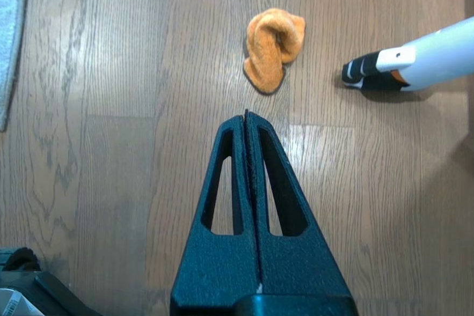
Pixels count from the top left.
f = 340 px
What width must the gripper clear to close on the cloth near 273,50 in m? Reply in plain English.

I'd put it at 0.099 m.

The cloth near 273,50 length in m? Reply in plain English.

0.147 m end to end.

